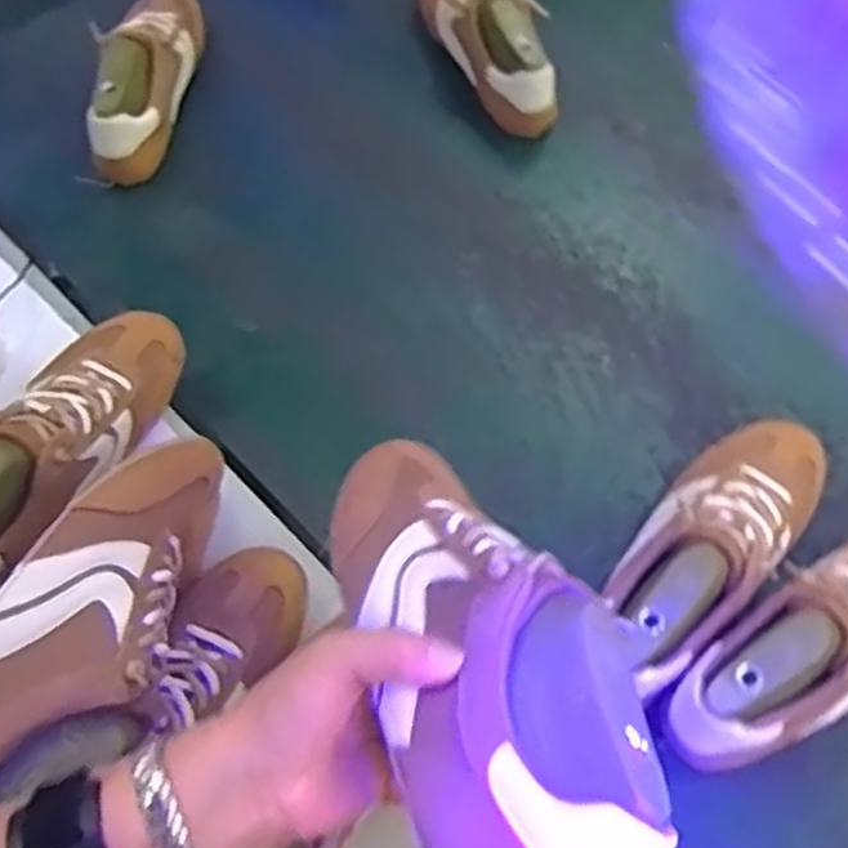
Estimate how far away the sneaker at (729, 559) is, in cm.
67.9
